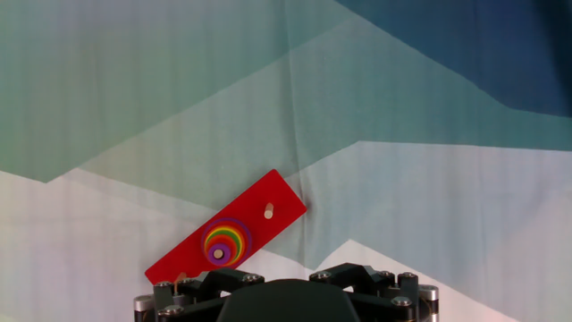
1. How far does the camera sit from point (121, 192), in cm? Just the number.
44.6
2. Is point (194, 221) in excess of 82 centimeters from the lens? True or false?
False
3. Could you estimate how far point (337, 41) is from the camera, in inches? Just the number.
17.5
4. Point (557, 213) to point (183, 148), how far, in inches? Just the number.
16.6
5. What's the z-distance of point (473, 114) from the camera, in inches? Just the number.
17.6
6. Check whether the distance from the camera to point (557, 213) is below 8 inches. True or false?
False
